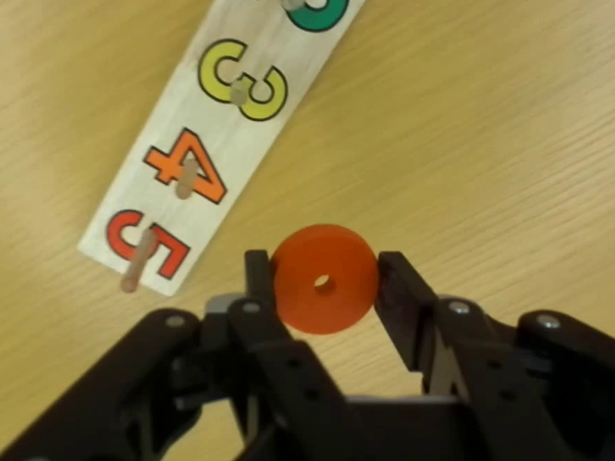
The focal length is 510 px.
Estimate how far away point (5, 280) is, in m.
0.267
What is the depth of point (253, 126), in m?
0.229
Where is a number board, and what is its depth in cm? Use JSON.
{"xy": [220, 123], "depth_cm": 22.8}
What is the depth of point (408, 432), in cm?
8.8
